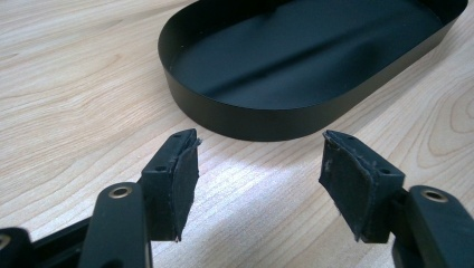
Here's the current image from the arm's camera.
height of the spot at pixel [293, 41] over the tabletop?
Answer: About 0.000 m
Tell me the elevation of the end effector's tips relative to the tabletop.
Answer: About 0.031 m
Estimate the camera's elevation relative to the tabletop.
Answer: About 0.127 m
